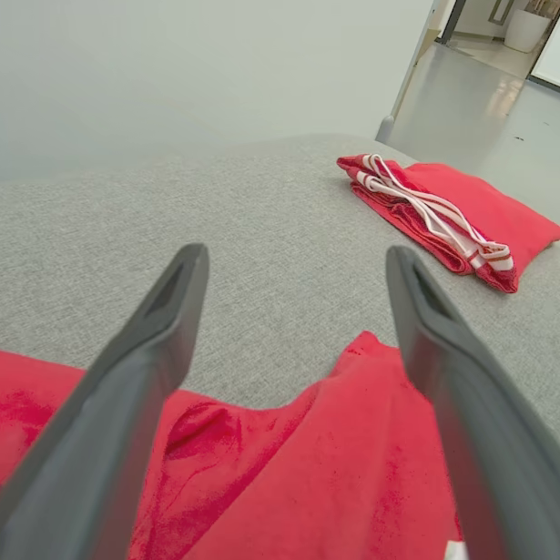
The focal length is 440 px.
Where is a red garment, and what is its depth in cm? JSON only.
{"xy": [499, 228], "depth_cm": 41.6}
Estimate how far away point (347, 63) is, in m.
0.93
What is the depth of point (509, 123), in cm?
226.7
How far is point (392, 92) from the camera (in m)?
1.09
